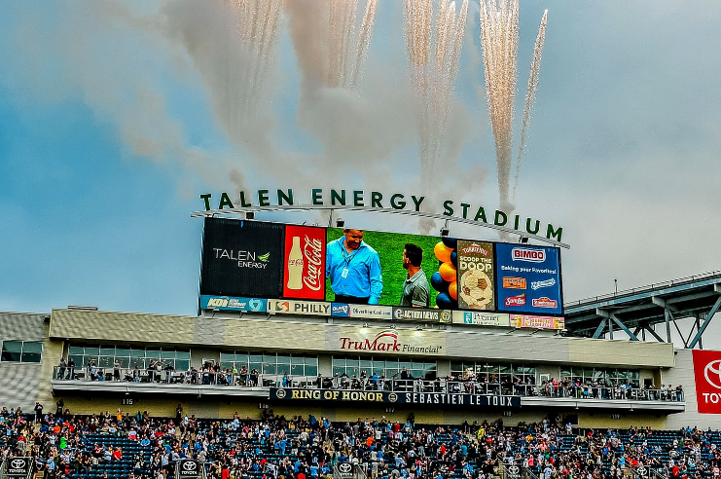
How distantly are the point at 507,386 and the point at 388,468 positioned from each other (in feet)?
45.6

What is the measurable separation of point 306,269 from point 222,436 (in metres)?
13.2

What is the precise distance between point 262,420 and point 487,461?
1511cm

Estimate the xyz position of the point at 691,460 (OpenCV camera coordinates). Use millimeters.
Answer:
(22719, 15143, 62826)

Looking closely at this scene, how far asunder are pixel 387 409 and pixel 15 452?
24403mm

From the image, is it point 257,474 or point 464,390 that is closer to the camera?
point 257,474

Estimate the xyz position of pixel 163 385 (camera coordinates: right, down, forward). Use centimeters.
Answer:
(-1249, 925, 5934)

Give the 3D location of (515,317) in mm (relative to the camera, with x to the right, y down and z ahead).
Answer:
(11396, 5774, 67557)

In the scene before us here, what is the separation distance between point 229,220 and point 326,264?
24.3ft

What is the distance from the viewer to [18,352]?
59314mm

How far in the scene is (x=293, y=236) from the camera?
64862 millimetres

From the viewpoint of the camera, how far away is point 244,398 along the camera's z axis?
61797 millimetres

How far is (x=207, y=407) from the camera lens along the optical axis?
6187 centimetres

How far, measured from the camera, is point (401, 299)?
65391 mm

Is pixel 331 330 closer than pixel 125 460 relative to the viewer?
No

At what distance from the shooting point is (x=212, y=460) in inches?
2126

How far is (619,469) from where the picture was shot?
59.2 metres

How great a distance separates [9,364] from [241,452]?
16215 millimetres

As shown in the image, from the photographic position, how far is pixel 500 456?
2336 inches

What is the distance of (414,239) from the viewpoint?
67.1m
